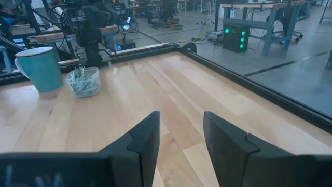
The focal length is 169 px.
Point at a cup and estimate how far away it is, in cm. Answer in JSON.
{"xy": [84, 82], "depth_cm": 44.3}
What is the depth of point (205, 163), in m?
0.254
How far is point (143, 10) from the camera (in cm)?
463.8
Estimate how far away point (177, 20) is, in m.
4.825
